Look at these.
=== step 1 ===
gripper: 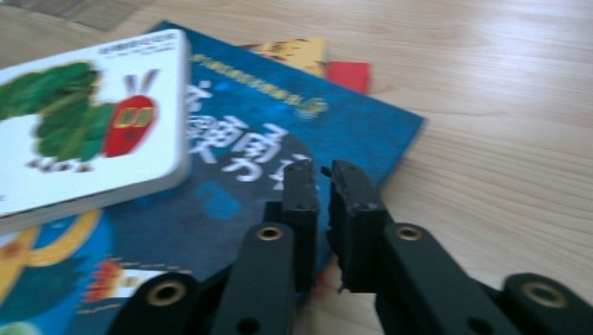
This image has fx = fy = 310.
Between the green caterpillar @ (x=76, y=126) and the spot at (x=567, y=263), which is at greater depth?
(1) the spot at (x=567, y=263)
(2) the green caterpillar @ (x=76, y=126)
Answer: (2)
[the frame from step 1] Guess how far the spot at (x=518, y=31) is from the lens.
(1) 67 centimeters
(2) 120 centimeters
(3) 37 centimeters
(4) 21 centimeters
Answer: (4)
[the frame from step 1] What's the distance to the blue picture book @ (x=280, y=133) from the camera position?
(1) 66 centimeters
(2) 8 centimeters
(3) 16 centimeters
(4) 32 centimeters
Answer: (3)
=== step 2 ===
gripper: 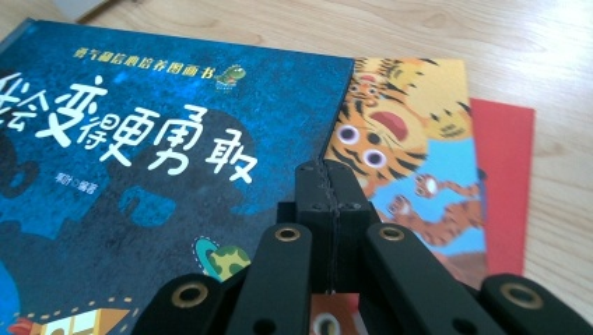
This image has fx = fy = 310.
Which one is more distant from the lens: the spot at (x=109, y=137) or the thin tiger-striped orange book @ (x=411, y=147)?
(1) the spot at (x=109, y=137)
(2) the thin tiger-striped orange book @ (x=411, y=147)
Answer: (1)
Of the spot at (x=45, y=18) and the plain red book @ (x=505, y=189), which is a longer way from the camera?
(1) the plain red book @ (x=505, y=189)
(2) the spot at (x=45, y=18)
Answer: (2)
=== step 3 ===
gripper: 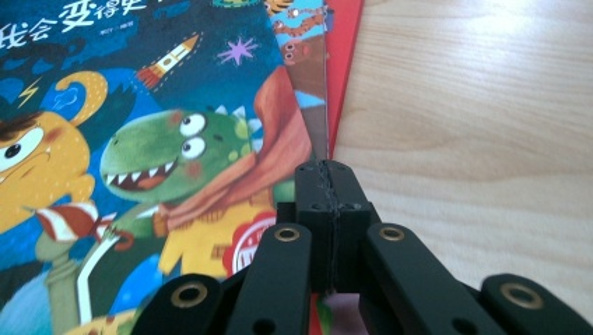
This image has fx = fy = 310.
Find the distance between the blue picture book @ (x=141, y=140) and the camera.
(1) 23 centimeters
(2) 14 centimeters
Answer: (2)
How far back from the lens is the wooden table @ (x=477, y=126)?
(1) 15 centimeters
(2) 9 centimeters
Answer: (1)
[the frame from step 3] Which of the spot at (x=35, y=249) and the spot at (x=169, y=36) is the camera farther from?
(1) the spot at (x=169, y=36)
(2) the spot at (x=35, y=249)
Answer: (1)
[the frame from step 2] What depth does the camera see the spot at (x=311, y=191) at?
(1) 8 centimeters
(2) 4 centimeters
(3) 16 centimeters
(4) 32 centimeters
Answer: (1)
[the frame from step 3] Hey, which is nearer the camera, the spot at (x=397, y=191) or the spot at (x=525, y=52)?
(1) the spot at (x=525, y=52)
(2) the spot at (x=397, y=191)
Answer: (2)
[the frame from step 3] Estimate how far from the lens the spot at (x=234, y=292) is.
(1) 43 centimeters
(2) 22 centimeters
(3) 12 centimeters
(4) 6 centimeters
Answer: (4)
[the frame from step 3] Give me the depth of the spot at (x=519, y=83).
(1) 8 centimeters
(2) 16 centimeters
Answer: (2)
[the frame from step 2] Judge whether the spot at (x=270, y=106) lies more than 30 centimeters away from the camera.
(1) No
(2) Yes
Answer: (1)
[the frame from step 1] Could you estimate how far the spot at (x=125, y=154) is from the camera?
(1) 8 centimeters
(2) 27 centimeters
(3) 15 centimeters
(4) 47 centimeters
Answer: (3)
